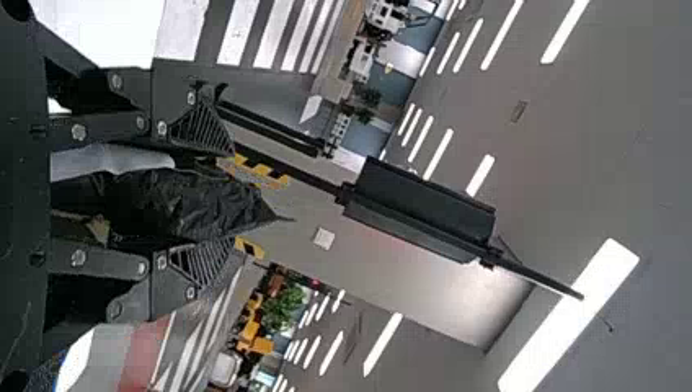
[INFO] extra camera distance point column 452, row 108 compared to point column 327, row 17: 1.84 m
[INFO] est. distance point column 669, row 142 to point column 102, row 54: 2.55 m
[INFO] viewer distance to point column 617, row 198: 2.09 m
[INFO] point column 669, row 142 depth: 1.91 m
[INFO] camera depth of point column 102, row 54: 0.40 m
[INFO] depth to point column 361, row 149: 11.22 m
